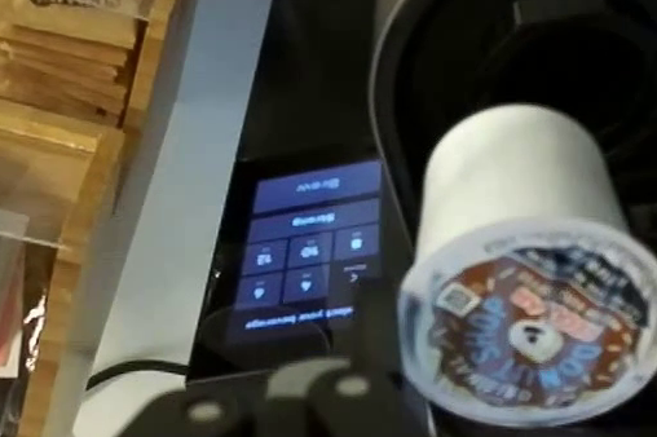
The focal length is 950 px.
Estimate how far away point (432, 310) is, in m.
0.16
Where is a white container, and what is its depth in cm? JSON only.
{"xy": [537, 312], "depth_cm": 15.8}
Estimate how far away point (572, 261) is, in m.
0.15
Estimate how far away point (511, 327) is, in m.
0.16
